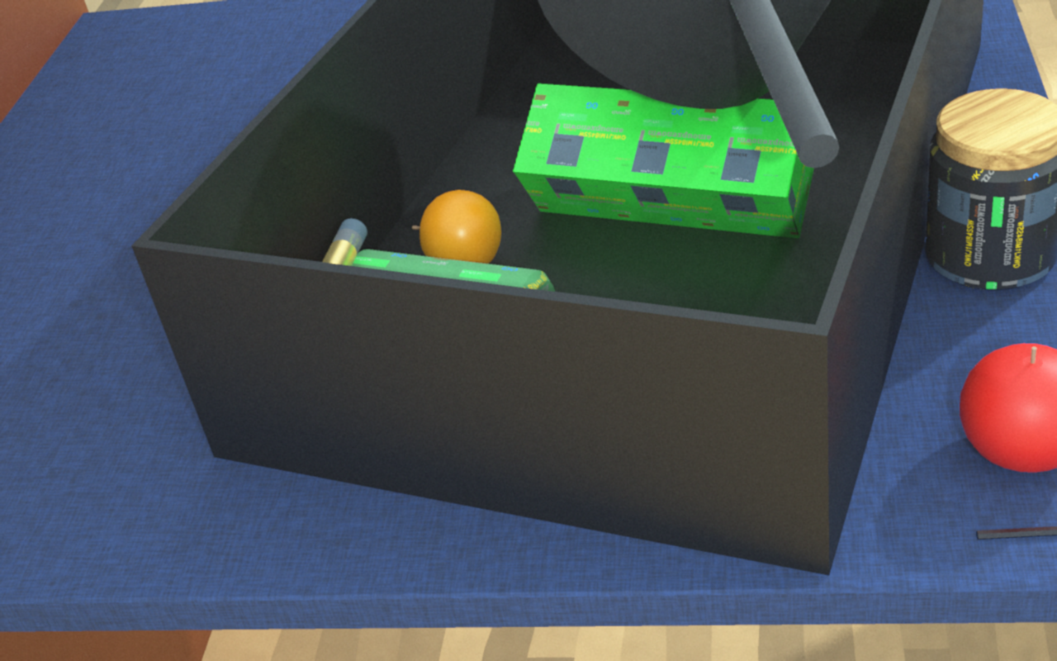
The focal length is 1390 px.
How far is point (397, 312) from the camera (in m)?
0.754
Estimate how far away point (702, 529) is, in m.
0.774
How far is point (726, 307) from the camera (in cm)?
94.7
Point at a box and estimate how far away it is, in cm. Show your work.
Location: (662, 162)
Endpoints: (521, 141), (813, 172)
Span in pixels = sqrt((813 - 521)^2 + (172 - 141)^2) = 294 px
Actual span ≈ 21.0 cm
Distance = focal length * actual span / span in pixels = 1390 * 21.0 / 294 = 99.3 cm
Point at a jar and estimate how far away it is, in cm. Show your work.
Location: (993, 190)
Endpoints: (991, 89), (991, 289)
Span in pixels = 289 - 89 = 200 px
Actual span ≈ 13.0 cm
Distance = focal length * actual span / span in pixels = 1390 * 13.0 / 200 = 90.3 cm
